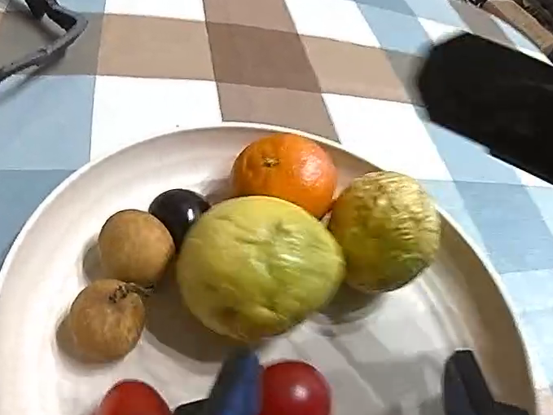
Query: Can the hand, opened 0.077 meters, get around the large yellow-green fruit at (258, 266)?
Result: yes
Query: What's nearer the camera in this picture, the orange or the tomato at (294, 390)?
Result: the tomato
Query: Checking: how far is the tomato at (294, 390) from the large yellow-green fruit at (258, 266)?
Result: 0.038 meters
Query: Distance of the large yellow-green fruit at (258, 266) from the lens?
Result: 0.145 meters
